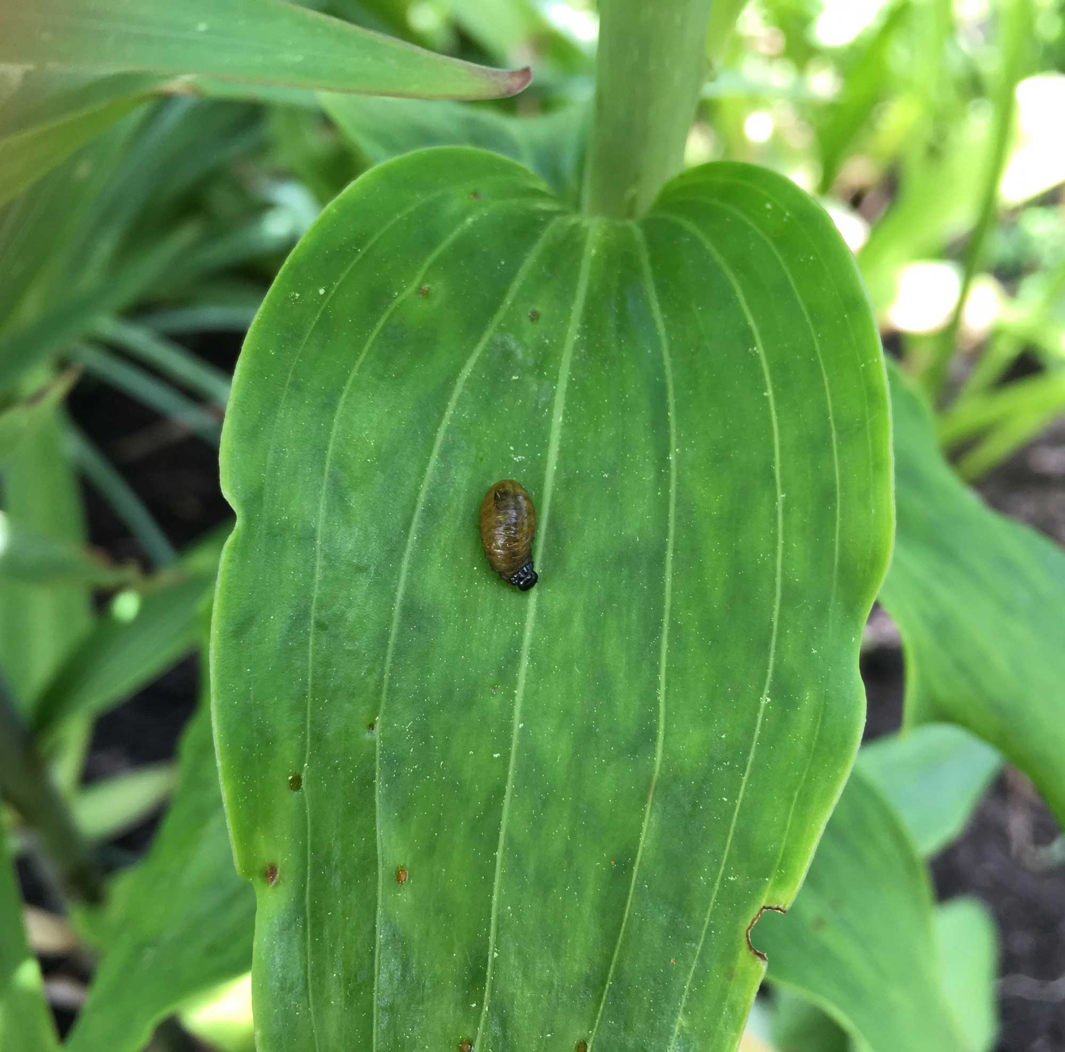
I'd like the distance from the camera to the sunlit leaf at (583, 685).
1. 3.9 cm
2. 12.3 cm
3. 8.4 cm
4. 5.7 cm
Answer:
3
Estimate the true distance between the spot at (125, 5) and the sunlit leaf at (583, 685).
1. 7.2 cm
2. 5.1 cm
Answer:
2
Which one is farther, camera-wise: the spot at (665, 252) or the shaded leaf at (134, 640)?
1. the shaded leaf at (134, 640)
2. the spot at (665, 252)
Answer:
1
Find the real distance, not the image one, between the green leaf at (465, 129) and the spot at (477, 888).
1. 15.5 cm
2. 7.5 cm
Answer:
2
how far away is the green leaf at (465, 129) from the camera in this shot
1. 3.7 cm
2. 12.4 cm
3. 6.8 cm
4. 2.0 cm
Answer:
2
